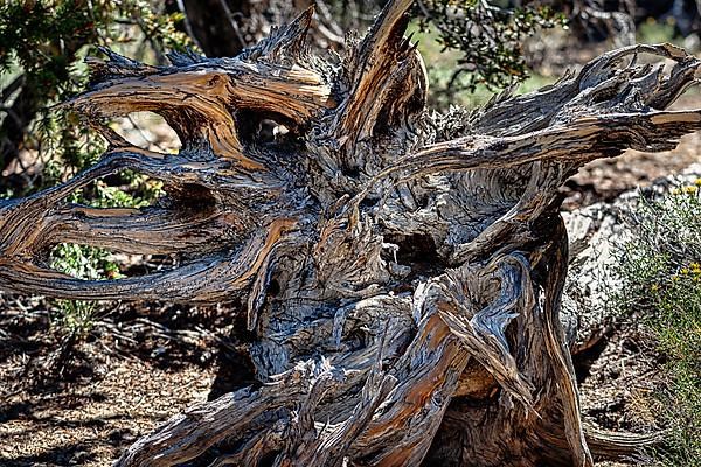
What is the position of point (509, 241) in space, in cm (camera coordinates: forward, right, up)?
(406, 65, -3)

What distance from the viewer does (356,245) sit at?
400cm

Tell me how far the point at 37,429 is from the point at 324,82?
194cm

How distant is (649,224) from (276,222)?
188 cm

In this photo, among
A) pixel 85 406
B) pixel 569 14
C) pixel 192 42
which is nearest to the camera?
pixel 85 406

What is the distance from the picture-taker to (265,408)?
3.70m

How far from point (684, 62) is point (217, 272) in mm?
2030

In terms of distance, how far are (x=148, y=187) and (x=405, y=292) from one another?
2.00 meters

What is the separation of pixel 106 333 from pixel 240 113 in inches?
64.8

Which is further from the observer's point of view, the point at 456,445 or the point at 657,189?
the point at 657,189

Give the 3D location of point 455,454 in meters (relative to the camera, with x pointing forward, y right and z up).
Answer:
(4.08, 0.43, -0.90)

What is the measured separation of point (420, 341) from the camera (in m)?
3.75

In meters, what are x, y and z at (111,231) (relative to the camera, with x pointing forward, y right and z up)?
(4.10, -0.98, 0.01)

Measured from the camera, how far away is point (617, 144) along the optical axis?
3.64m

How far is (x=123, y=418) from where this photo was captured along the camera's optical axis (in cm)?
446

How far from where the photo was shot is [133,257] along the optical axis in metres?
6.03

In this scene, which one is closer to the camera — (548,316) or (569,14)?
(548,316)

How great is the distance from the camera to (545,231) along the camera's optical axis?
410 centimetres

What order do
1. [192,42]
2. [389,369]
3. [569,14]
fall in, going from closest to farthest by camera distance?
[389,369], [192,42], [569,14]

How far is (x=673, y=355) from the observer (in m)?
3.98

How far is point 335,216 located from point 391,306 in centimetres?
42

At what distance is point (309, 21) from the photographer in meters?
4.10

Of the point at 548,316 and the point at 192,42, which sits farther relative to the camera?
the point at 192,42
